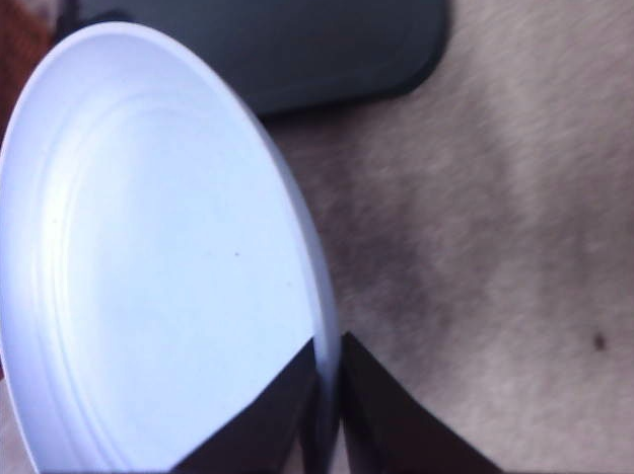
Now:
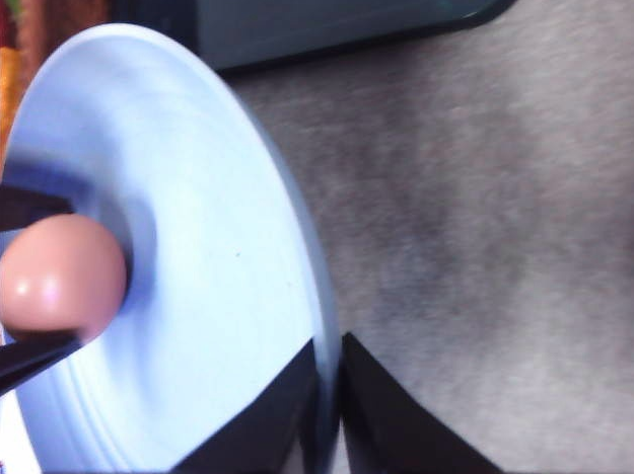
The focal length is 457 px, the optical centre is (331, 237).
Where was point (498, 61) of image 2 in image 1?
[418, 128]
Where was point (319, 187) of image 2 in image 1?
hidden
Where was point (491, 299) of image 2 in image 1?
[425, 344]
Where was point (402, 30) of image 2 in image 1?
[333, 100]
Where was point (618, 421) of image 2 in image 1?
[544, 455]
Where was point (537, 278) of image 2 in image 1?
[464, 322]
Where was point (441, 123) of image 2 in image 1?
[372, 182]
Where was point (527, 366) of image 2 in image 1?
[462, 406]
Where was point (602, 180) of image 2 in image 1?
[511, 233]
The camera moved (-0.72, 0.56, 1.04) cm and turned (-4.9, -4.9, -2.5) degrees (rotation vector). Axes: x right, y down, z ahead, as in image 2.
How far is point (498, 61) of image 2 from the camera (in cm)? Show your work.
In image 1: (418, 128)
Lens distortion: small
With the camera's turn undone = (418, 128) rotated by (4.9, 4.9, 2.5) degrees = (468, 88)
Shift in x = 468 - 498 = -30 px
Pixels from centre = 468 - 331 = 137 px
Depth = (focal length * move right - pixels from centre * move ahead) / shift = (457 * (-0.72) - 137 * 1.04) / (-30) = (-329.04 - 142.48) / (-30) = -471.52 / (-30) = 15.7 cm
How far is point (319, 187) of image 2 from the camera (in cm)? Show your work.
In image 1: hidden, so can't triangulate
Estimated depth: about 20.8 cm
